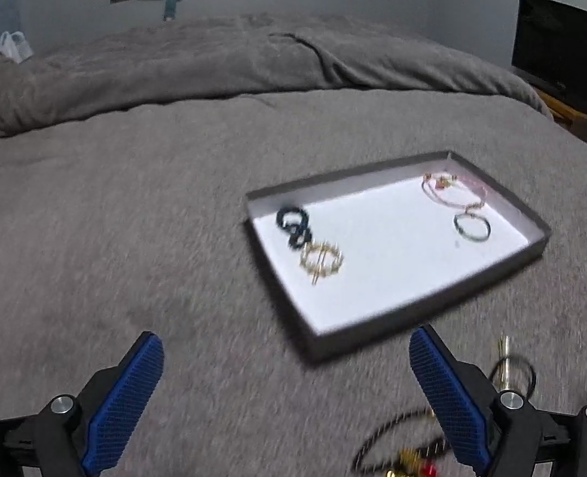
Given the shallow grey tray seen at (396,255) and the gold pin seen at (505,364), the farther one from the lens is the shallow grey tray.
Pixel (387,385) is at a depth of 214mm.
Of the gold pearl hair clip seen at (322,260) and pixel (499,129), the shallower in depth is the gold pearl hair clip seen at (322,260).
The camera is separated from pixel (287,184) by 362mm.
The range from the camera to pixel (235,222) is 360mm.
